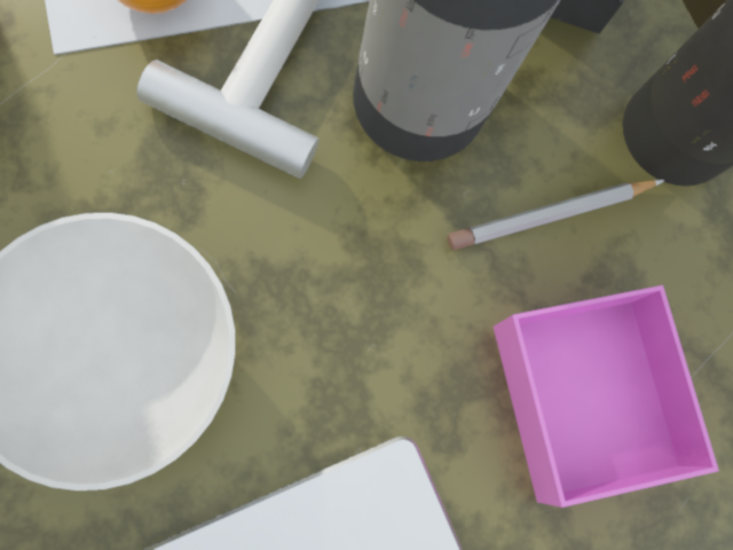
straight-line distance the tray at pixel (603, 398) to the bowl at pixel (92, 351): 30 centimetres
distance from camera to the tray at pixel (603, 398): 46 centimetres
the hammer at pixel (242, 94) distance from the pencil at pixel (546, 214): 20 centimetres
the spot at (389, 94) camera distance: 42 centimetres
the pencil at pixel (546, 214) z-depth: 47 centimetres
